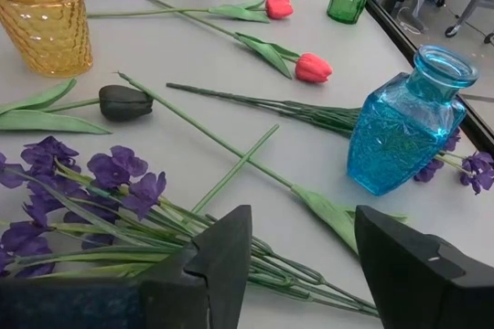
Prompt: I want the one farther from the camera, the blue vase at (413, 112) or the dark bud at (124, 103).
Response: The dark bud, I'd say.

